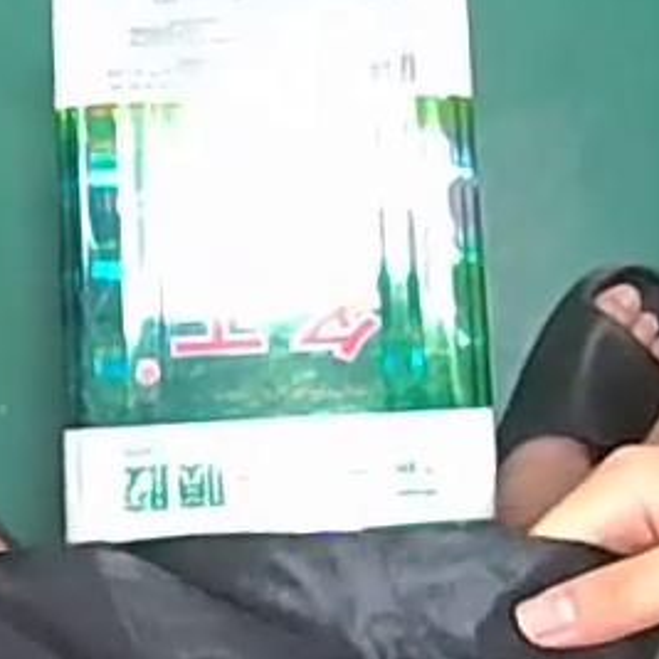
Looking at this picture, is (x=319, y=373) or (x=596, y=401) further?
(x=596, y=401)

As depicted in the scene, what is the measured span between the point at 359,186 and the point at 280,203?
4.4 cm

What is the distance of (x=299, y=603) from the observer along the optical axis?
44.0 cm

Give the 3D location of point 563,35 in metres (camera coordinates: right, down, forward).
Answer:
(0.165, -0.207, 1.015)

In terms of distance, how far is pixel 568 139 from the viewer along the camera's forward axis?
39.81 inches

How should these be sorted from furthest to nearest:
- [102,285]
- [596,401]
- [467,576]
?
[596,401] → [102,285] → [467,576]

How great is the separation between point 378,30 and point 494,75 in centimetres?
25.1

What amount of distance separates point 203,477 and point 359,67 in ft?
0.77

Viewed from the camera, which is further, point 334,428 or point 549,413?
point 549,413

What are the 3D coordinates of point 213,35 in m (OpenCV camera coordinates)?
(-0.063, -0.160, 0.786)

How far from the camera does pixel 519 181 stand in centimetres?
101.2

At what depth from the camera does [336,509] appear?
0.79m

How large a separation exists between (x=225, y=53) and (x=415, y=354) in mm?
193

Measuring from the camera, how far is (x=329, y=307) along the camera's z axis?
0.78 metres

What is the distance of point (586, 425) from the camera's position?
93.1 centimetres

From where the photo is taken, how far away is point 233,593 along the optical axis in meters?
0.44

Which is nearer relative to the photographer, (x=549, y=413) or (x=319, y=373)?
(x=319, y=373)

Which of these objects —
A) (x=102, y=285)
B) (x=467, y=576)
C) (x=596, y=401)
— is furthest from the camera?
(x=596, y=401)

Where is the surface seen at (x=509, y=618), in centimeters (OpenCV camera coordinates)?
(5.4, 8.7, 44.1)

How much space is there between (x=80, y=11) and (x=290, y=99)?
0.402 feet

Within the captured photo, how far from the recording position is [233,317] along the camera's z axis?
2.562 feet

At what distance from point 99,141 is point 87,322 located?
9.7 cm

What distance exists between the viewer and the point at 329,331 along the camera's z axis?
0.78 meters
